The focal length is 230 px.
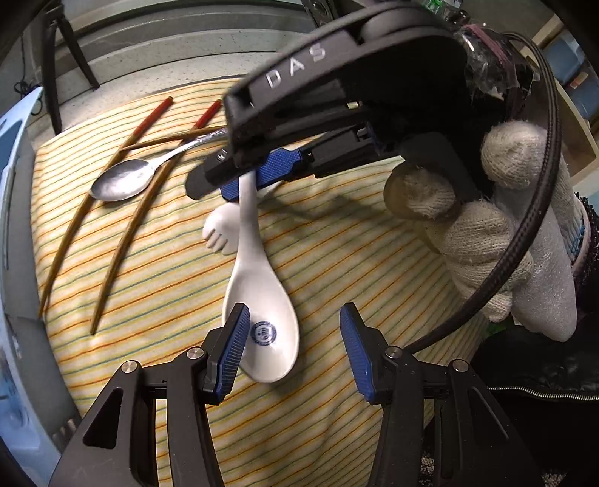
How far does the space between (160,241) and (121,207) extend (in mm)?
42

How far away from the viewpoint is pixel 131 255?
0.390ft

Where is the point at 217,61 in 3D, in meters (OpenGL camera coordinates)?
(-0.132, 0.298, -0.277)

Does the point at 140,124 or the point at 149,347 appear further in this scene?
the point at 140,124

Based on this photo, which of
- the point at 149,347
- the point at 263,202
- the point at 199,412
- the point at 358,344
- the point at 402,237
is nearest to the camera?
the point at 199,412

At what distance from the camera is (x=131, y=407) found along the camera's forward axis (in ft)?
0.137

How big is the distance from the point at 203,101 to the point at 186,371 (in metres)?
0.228

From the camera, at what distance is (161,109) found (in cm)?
16.1

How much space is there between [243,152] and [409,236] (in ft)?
0.546

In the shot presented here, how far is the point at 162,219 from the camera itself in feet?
0.442

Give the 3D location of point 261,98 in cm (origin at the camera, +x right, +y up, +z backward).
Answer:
(-1.1, 4.4, -6.0)

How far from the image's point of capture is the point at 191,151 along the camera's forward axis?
0.160 meters

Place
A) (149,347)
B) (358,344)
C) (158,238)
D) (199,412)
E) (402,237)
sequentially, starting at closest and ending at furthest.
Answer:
(199,412) < (358,344) < (149,347) < (158,238) < (402,237)

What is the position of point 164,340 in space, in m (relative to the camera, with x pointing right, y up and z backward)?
(-0.078, -0.055, -0.109)

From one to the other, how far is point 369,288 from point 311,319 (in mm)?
52

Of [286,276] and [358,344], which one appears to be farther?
[286,276]

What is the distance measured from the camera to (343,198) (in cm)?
18.8

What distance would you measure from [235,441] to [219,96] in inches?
11.35

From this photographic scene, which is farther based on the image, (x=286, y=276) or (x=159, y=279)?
(x=286, y=276)

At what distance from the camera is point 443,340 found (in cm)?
17.0

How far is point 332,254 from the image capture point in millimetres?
166

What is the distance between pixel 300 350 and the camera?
13.3 cm

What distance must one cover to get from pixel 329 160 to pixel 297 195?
0.144 feet
